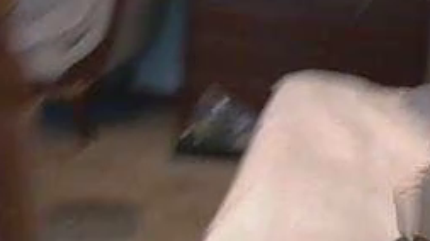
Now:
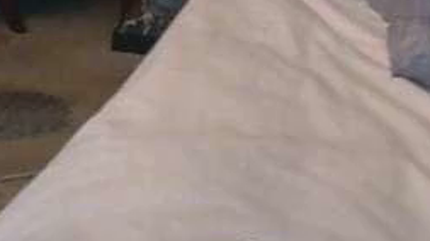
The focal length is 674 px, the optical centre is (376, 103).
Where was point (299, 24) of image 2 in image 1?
[362, 140]
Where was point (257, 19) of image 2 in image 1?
[326, 137]
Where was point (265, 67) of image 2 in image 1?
[342, 179]
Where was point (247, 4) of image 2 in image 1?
[315, 123]
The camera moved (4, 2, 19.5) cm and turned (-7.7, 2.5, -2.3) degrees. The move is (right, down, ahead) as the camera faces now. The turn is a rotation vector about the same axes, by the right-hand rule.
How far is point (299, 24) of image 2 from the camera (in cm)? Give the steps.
Match in image 1: (362, 140)
Lens distortion: small
Without the rotation = (362, 140) rotated by (7.7, -2.5, 2.3) degrees = (333, 48)
Parallax in x = 333 - 299 = 34 px
Pixels from centre = 333 - 376 = -43 px
Depth = (focal length * move right - pixels from centre * move ahead) / parallax = (674 * 4 - (-43) * 19.5) / 34 = (2696 - (-838.5)) / 34 = 3534.5 / 34 = 104.0 cm
